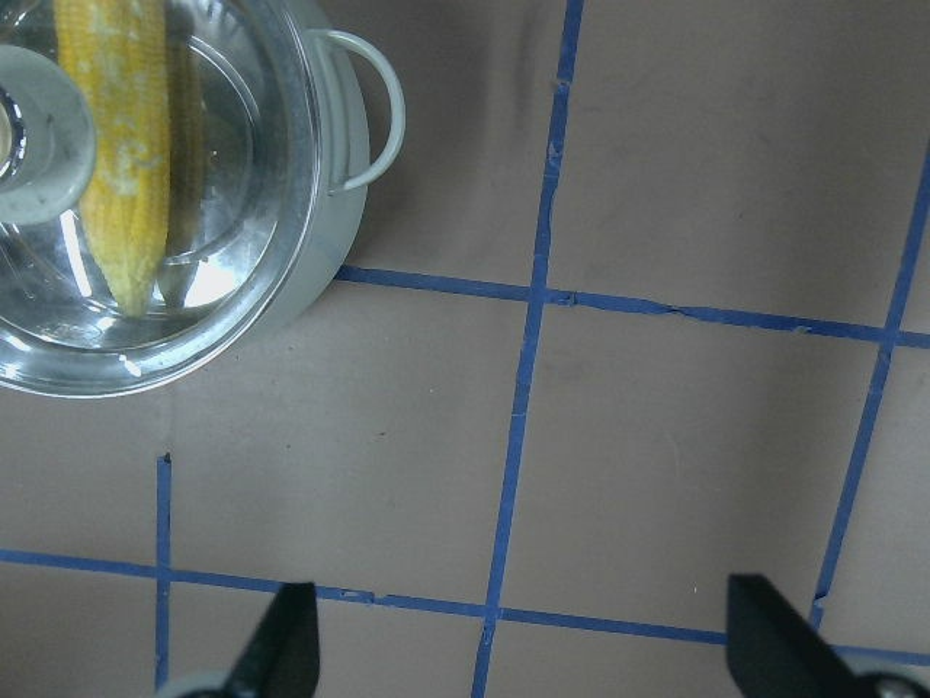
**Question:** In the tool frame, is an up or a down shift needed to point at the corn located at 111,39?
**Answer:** Up.

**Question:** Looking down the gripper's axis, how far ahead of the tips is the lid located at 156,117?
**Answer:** 207 millimeters.

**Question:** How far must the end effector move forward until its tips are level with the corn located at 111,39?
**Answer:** 191 millimeters.

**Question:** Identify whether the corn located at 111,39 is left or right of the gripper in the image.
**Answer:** Left.

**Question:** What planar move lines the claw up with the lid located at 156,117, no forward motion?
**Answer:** Left by 174 millimeters, up by 156 millimeters.

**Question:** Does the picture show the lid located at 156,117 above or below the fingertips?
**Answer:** Above.

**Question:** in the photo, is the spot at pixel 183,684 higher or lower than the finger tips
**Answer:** Lower.

